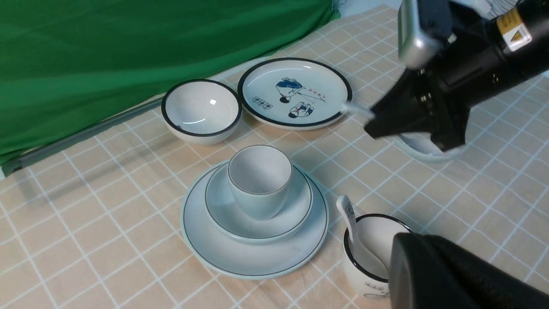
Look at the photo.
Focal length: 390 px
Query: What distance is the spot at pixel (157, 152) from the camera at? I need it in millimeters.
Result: approx. 559 mm
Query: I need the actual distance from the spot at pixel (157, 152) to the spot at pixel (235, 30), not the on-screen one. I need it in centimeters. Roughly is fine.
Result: approx. 28 cm
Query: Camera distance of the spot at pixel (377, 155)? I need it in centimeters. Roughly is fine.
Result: approx. 58 cm
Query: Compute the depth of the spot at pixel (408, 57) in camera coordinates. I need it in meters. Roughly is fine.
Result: approx. 0.30 m
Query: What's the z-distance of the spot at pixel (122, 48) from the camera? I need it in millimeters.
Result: approx. 572 mm
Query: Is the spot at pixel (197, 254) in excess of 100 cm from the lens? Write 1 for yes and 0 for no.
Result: 0
